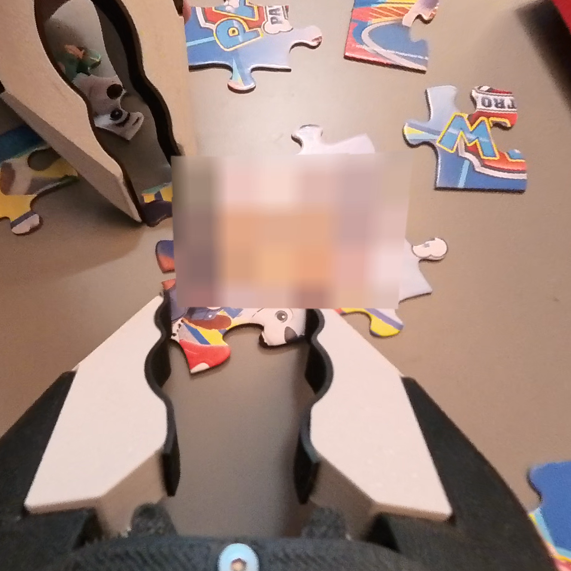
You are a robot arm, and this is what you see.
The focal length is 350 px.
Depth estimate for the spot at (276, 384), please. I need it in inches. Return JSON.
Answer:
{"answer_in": 5.7}
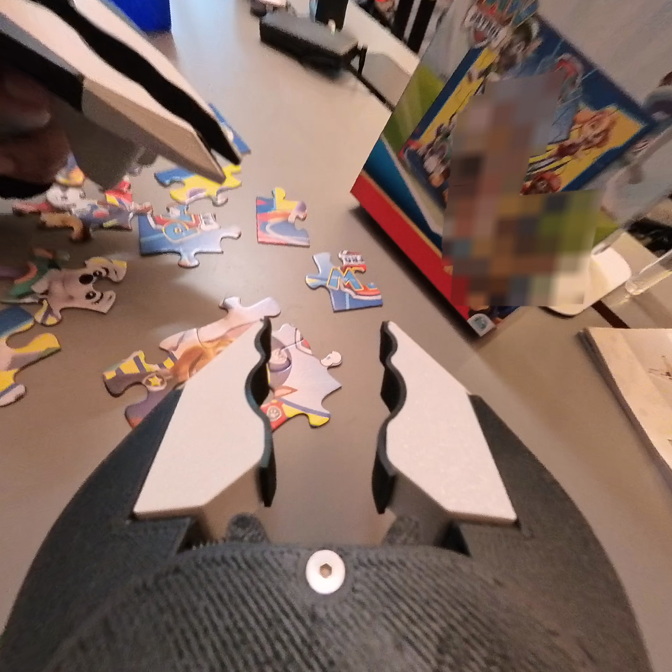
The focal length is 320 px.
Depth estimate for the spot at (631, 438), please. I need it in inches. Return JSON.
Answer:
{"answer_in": 9.8}
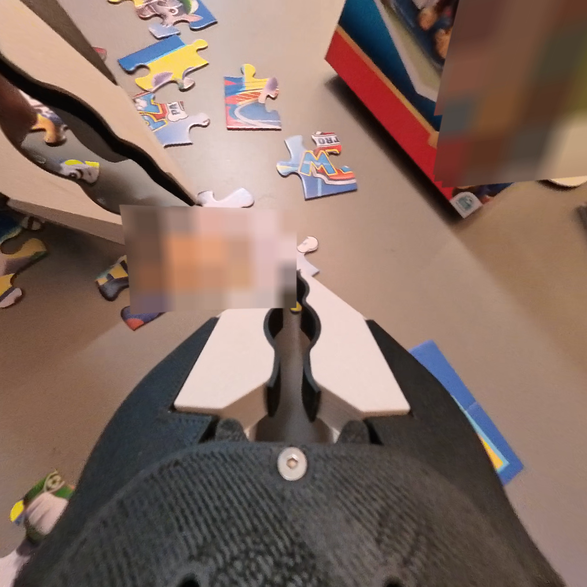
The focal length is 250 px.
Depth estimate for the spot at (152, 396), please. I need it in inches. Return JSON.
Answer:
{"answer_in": 2.6}
